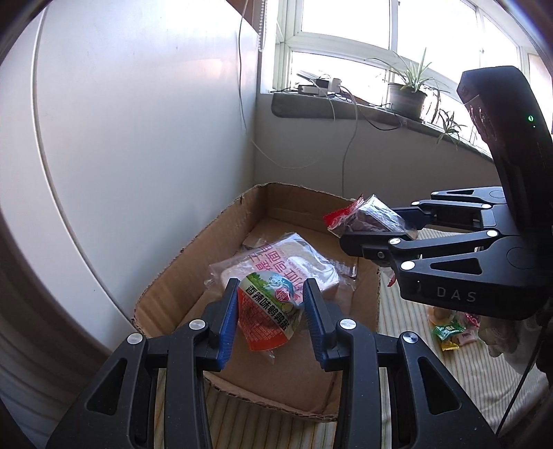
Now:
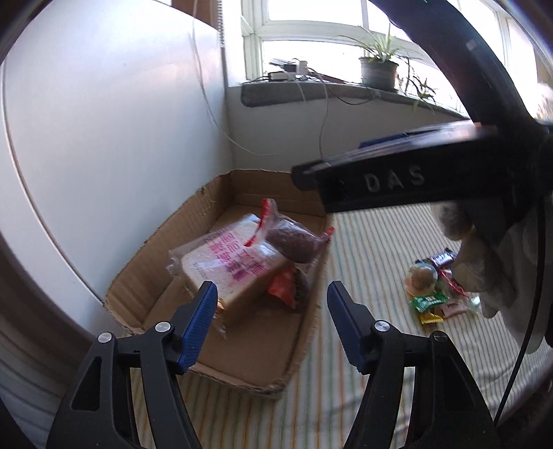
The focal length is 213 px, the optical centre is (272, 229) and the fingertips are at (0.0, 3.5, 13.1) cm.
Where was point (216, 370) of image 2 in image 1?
[257, 394]
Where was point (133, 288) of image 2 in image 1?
[163, 301]
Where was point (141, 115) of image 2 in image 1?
[184, 107]
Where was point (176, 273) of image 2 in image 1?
[214, 289]
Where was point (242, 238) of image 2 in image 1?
[287, 258]
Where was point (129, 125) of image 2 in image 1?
[171, 116]
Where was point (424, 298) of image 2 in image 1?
[445, 328]
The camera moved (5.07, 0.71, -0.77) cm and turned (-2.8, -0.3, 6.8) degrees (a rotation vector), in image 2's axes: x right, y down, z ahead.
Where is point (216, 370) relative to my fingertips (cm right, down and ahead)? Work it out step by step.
Same point in image 1: (257, 394)
Lens distortion: too large to triangulate
Estimated depth ~ 14.7 cm
Right of the camera ~ -4.7 cm
Down from the camera ~ 12.0 cm
Offset = (right, down, depth) - fingertips = (-4.7, 12.0, 14.7) - (0.0, 3.5, 13.1) = (-4.7, 8.5, 1.6) cm
Between the fingers? no
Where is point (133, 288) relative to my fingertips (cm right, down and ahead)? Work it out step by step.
Same point in image 1: (163, 301)
Lens distortion: too large to triangulate
Estimated depth ~ 17.0 cm
Right of the camera ~ -13.6 cm
Down from the camera ~ 5.8 cm
Offset = (right, down, depth) - fingertips = (-13.6, 5.8, 17.0) - (0.0, 3.5, 13.1) = (-13.6, 2.3, 3.9) cm
Between the fingers? no
